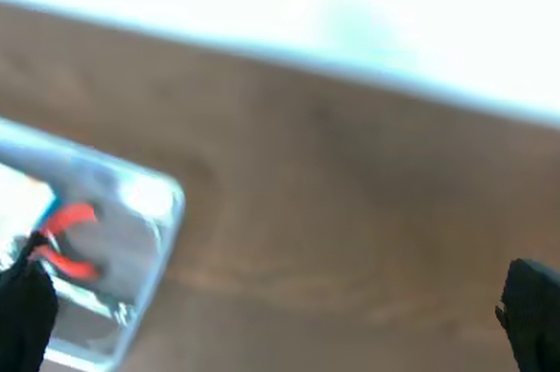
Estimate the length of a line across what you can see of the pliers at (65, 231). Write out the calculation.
True size: about 8.0 cm
Edges: (64, 207), (68, 276)
Apparent size = sqrt((68 - 64)^2 + (276 - 207)^2) = 69 px
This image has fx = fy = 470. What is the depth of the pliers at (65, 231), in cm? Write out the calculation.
Depth = focal length * true size / apparent size = 470 * 8.0 / 69 = 54.5 cm
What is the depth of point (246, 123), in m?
0.655
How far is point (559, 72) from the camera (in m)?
0.644
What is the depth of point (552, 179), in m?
0.687
